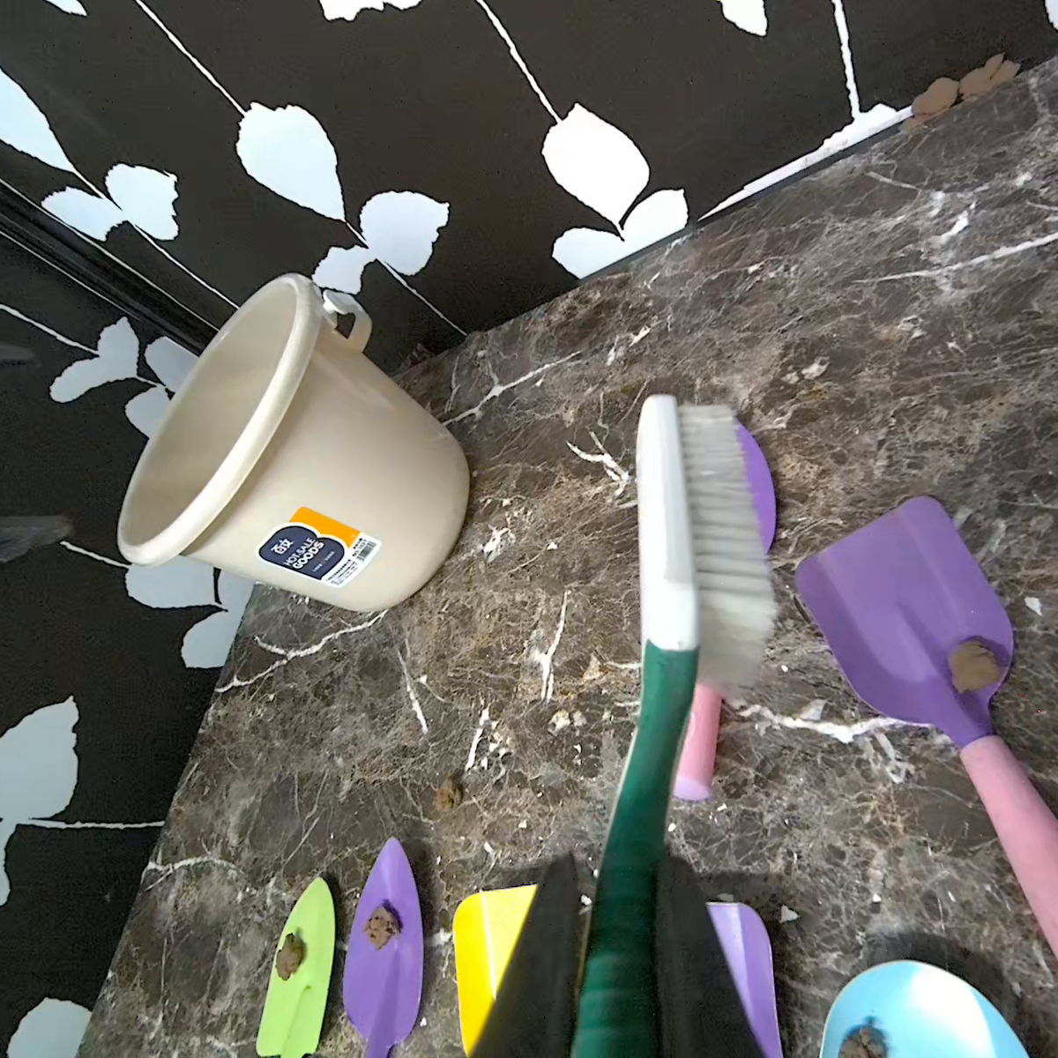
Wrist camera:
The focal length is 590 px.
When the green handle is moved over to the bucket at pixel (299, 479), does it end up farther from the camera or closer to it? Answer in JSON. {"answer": "farther"}
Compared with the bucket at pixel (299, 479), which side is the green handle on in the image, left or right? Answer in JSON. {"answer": "right"}
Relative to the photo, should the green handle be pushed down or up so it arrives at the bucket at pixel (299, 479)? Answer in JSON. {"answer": "up"}
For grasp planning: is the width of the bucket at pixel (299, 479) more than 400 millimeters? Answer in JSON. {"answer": false}
